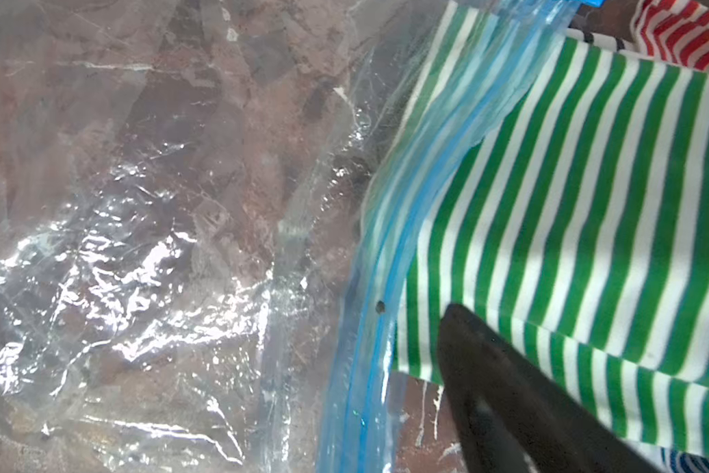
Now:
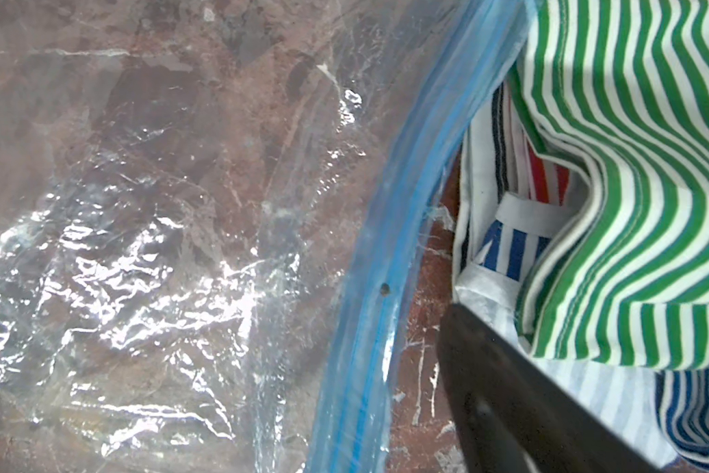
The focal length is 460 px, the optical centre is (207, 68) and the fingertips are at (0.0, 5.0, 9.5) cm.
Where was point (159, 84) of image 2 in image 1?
[182, 100]
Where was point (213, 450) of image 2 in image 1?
[221, 471]
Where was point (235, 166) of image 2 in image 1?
[253, 184]
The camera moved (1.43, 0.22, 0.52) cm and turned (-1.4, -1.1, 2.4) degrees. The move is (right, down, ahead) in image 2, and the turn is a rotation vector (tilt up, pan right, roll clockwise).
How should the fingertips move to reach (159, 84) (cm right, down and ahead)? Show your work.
In image 1: (182, 100)
Lens distortion: small
Corrected for the turn = (182, 100) rotated by (1.4, 1.1, -2.4) degrees = (192, 90)
Disparity in x = 192 - 159 = 33 px
Pixels from centre = 192 - 207 = -15 px
Depth = (focal length * move right - pixels from centre * move ahead) / disparity = (460 * 1.43 - (-15) * 0.52) / 33 = (657.8 - (-7.8)) / 33 = 665.6 / 33 = 20.2 cm
Right of the camera = (x - centre x) * depth / focal length = (159 - 207) * 20.2 / 460 = -2.1 cm
Down from the camera = (y - centre y) * depth / focal length = (84 - 68) * 20.2 / 460 = 0.7 cm
From the fingertips = (right, down, depth) - fingertips = (-2.1, 0.7, 20.2) - (0.0, 5.0, 9.5) = (-2.1, -4.3, 10.7) cm
Between the fingers? no
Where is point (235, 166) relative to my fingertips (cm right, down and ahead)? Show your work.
In image 1: (253, 184)
Lens distortion: small
Corrected for the turn = (253, 184) rotated by (1.4, 1.1, -2.4) degrees = (266, 170)
Disparity in x = 266 - 235 = 31 px
Pixels from centre = 266 - 207 = 59 px
Depth = (focal length * move right - pixels from centre * move ahead) / disparity = (460 * 1.43 - 59 * 0.52) / 31 = (657.8 - 30.68) / 31 = 627.12 / 31 = 20.2 cm
Right of the camera ~ 1.2 cm
Down from the camera ~ 4.0 cm
From the fingertips = (right, down, depth) - fingertips = (1.2, 4.0, 20.2) - (0.0, 5.0, 9.5) = (1.2, -1.0, 10.7) cm
Between the fingers? no
